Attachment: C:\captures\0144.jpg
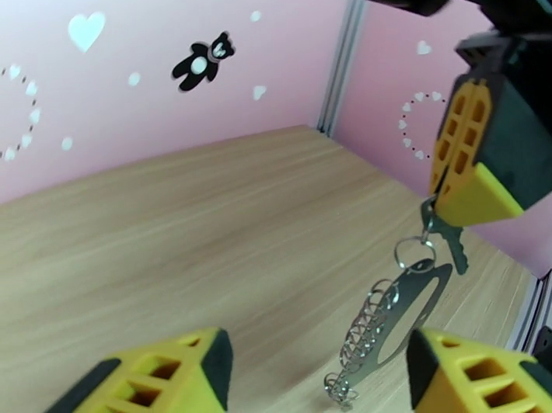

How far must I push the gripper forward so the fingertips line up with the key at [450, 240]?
Roughly 6.3 cm ahead of the tips.
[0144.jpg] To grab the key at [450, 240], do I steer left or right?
The answer is right.
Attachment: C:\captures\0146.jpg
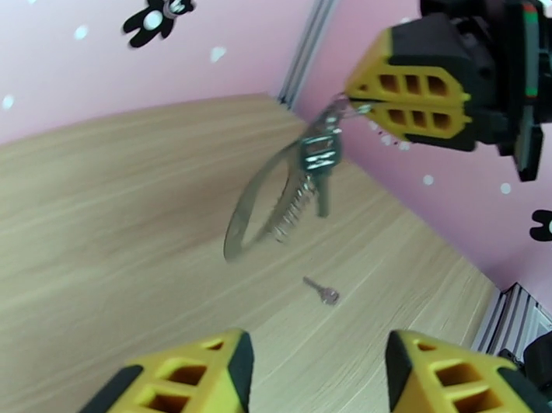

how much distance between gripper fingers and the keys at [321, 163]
Looks like 10.2 cm.
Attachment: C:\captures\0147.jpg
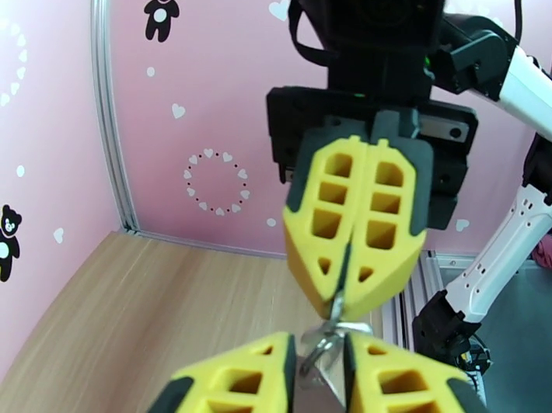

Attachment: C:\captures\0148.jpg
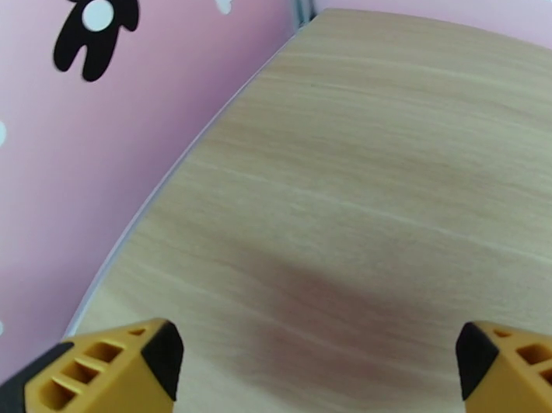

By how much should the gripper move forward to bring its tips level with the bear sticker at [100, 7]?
19.3 cm along the approach axis.
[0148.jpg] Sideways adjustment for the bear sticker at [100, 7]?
19.4 cm to the left, approximately.
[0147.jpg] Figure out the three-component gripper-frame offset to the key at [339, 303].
Approximately 0.4 cm to the right, 0.4 cm up and 1.3 cm forward.
